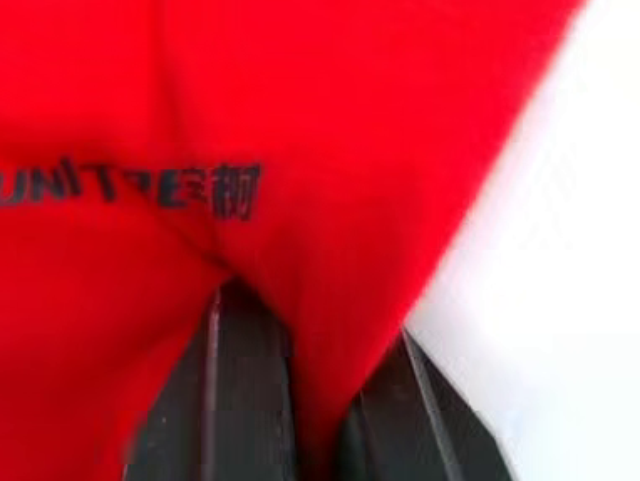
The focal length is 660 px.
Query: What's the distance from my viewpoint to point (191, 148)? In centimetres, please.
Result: 8.1
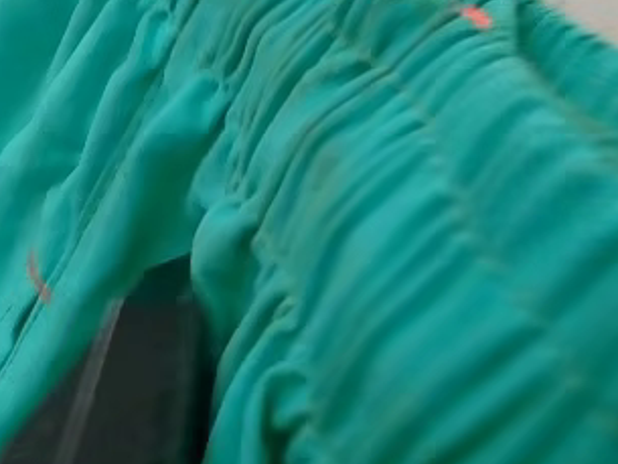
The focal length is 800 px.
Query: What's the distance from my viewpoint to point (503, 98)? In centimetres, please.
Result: 6.2
